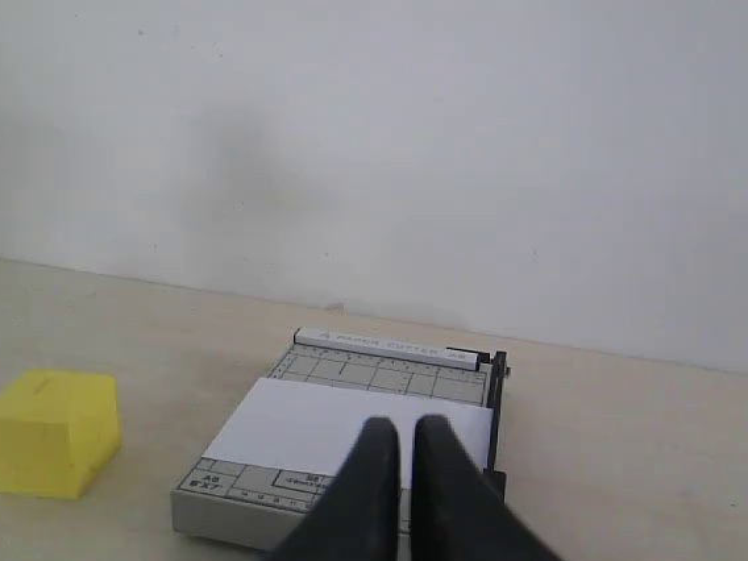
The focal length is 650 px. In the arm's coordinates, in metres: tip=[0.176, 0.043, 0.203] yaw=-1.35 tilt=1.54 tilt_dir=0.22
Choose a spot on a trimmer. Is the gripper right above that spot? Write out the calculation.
Trimmer: pixel (242, 511)
Spot straight below the gripper: below the image
Error right in the image ≈ -0.083 m
Error up in the image ≈ 0.208 m
Image right, in the arm's axes = (cos(yaw), sin(yaw)) = (cos(-1.35), sin(-1.35)) = (0.219, -0.976)
Image up, in the arm's axes = (-sin(yaw), cos(yaw)) = (0.976, 0.219)
Move = error right * image right + error up * image up = -0.083 * (0.219, -0.976) + 0.208 * (0.976, 0.219) = (0.185, 0.127) m
Target = tip + move = (0.176, 0.043) + (0.185, 0.127) = (0.361, 0.170) m
Distance to move = sqrt(0.185^2 + 0.127^2) = 0.224 m
Lined up (within 0.02 m)? 0.224 >= 0.02, so no
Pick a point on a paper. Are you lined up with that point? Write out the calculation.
Paper: pixel (321, 424)
Spot straight below the gripper: below the image
Error right in the image ≈ -0.047 m
Error up in the image ≈ 0.292 m
Image right, in the arm's axes = (cos(yaw), sin(yaw)) = (cos(-1.35), sin(-1.35)) = (0.219, -0.976)
Image up, in the arm's axes = (-sin(yaw), cos(yaw)) = (0.976, 0.219)
Move = error right * image right + error up * image up = -0.047 * (0.219, -0.976) + 0.292 * (0.976, 0.219) = (0.275, 0.110) m
Target = tip + move = (0.176, 0.043) + (0.275, 0.110) = (0.451, 0.153) m
Distance to move = sqrt(0.275^2 + 0.110^2) = 0.296 m
Lined up (within 0.02 m)? 0.296 >= 0.02, so no
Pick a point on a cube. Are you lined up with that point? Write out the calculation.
Cube: pixel (55, 432)
Spot straight below the gripper: below the image
Error right in the image ≈ -0.211 m
Error up in the image ≈ 0.252 m
Image right, in the arm's axes = (cos(yaw), sin(yaw)) = (cos(-1.35), sin(-1.35)) = (0.219, -0.976)
Image up, in the arm's axes = (-sin(yaw), cos(yaw)) = (0.976, 0.219)
Move = error right * image right + error up * image up = -0.211 * (0.219, -0.976) + 0.252 * (0.976, 0.219) = (0.200, 0.261) m
Target = tip + move = (0.176, 0.043) + (0.200, 0.261) = (0.376, 0.304) m
Distance to move = sqrt(0.200^2 + 0.261^2) = 0.329 m
Lined up (within 0.02 m)? 0.329 >= 0.02, so no
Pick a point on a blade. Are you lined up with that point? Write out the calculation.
Blade: pixel (498, 402)
Spot straight below the gripper: below the image
Error right in the image ≈ 0.082 m
Error up in the image ≈ 0.320 m
Image right, in the arm's axes = (cos(yaw), sin(yaw)) = (cos(-1.35), sin(-1.35)) = (0.219, -0.976)
Image up, in the arm's axes = (-sin(yaw), cos(yaw)) = (0.976, 0.219)
Move = error right * image right + error up * image up = 0.082 * (0.219, -0.976) + 0.320 * (0.976, 0.219) = (0.330, -0.010) m
Target = tip + move = (0.176, 0.043) + (0.330, -0.010) = (0.506, 0.033) m
Distance to move = sqrt(0.330^2 + (-0.010)^2) = 0.330 m
Lined up (within 0.02 m)? 0.330 >= 0.02, so no
